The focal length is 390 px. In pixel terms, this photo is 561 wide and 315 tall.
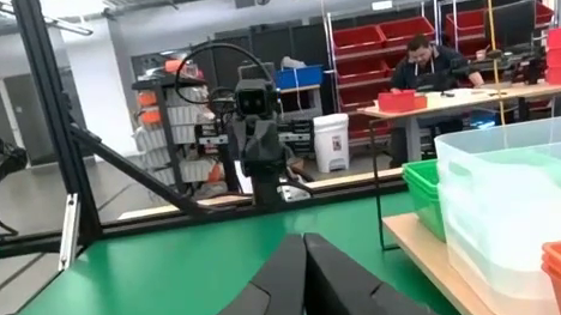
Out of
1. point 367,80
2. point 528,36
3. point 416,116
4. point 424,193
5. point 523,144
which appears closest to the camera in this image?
point 523,144

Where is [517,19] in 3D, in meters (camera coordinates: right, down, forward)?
(2.036, -1.184, 3.501)

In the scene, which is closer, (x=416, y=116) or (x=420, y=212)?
(x=420, y=212)

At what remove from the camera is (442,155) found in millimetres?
358

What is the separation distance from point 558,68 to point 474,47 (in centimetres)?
137.5

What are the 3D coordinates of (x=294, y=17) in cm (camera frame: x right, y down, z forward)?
(14.1, -151.6, 432.7)

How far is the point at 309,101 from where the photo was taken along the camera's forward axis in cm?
418.4

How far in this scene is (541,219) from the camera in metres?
0.273

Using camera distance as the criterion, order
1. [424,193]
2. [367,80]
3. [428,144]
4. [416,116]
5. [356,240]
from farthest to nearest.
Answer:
1. [367,80]
2. [428,144]
3. [416,116]
4. [356,240]
5. [424,193]

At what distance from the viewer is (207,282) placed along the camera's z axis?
52.0 cm

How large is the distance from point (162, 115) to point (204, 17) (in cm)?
209.6

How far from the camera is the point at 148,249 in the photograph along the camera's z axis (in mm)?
671

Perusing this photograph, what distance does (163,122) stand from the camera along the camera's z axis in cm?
273.1

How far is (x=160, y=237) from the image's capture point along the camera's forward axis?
0.718m

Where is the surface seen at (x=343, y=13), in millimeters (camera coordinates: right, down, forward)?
(655, -1509, 4222)

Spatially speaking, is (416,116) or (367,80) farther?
(367,80)

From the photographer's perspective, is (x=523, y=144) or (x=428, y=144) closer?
(x=523, y=144)

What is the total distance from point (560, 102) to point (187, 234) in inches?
124.47

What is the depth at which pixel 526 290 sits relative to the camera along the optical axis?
283 mm

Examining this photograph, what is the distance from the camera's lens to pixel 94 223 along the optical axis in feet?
2.432

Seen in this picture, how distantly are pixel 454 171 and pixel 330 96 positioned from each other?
3.931 metres

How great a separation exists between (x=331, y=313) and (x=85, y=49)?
5.067m

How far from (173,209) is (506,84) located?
301.9 cm
